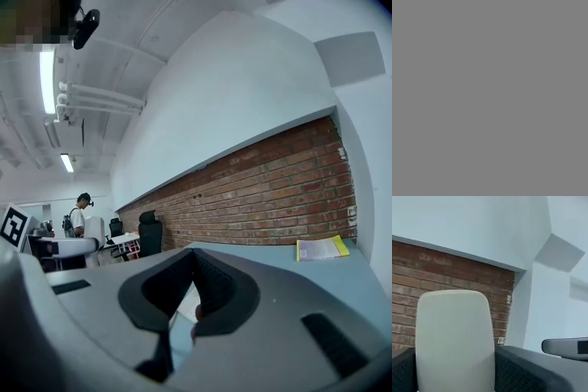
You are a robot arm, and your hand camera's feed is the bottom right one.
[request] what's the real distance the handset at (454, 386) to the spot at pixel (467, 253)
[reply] 30.6 inches.
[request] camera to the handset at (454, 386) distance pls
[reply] 3.1 inches.
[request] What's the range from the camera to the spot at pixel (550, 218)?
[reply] 32.8 inches.
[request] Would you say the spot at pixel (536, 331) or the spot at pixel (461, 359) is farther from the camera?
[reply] The spot at pixel (536, 331).
